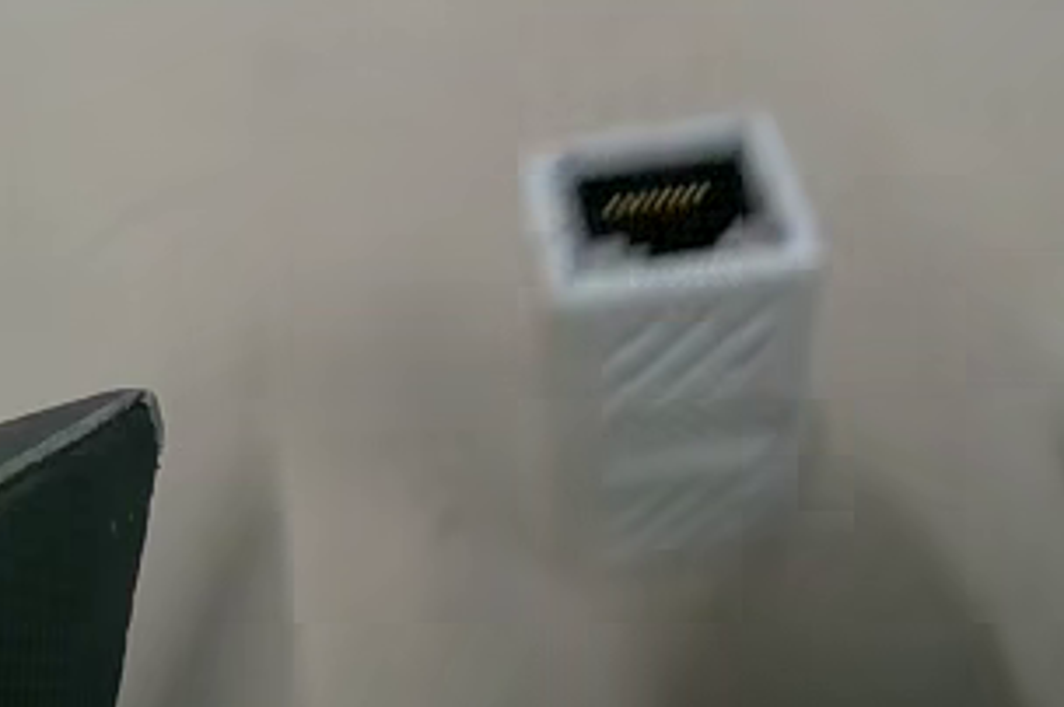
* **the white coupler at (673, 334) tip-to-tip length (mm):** 34
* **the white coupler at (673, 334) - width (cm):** 1.9
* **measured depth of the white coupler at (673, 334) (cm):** 10.1
